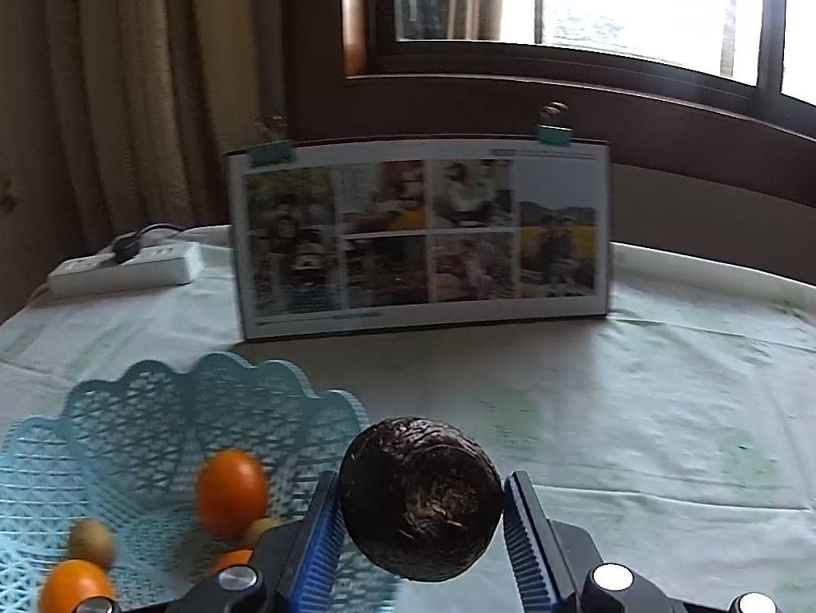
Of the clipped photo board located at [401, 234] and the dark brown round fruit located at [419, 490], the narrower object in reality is the dark brown round fruit.
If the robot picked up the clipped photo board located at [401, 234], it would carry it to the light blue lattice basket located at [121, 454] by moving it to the left in the frame.
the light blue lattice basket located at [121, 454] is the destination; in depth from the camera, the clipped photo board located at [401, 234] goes closer
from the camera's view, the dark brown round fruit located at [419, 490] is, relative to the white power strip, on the right.
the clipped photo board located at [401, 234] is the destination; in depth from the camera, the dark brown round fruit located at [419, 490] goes farther
